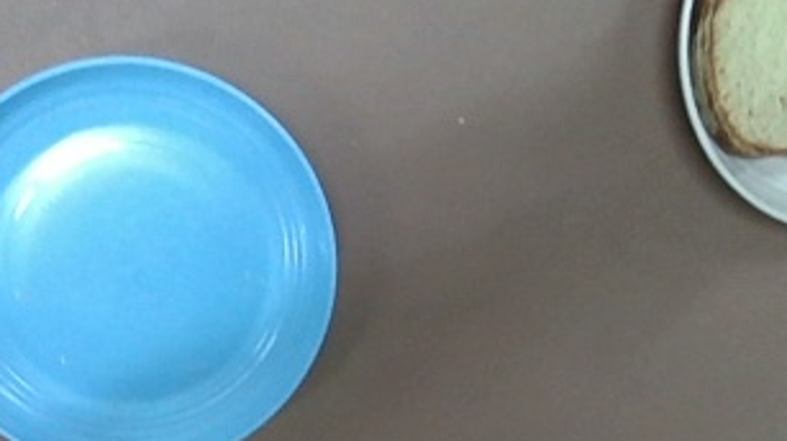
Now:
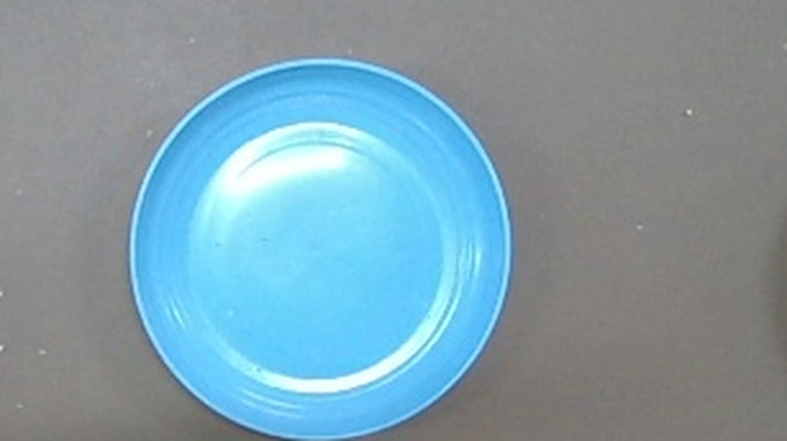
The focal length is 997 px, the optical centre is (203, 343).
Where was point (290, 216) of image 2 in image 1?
[87, 239]
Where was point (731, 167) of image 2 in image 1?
[539, 21]
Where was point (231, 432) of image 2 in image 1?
out of view
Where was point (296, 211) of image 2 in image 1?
[90, 232]
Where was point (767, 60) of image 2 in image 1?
out of view
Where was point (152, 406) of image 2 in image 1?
out of view
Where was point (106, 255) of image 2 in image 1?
out of view
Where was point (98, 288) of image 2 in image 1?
out of view
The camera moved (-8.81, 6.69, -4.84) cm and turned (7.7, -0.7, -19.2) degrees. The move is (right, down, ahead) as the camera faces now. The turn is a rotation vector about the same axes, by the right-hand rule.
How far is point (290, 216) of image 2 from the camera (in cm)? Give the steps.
Match in image 1: (87, 239)
Lens distortion: small
Without the rotation = (87, 239) rotated by (-7.7, 0.7, 19.2) degrees = (118, 341)
Disparity in x = 118 - 290 = -172 px
Pixels from centre = 118 - 203 = -85 px
Depth = (focal length * move right - pixels from centre * move ahead) / disparity = (997 * (-8.81) - (-85) * (-4.84)) / (-172) = (-8783.57 - 411.4) / (-172) = -9194.97 / (-172) = 53.5 cm
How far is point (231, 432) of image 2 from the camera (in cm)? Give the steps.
Match in image 1: out of view, so can't triangulate
Estimated depth ≈ 55.3 cm
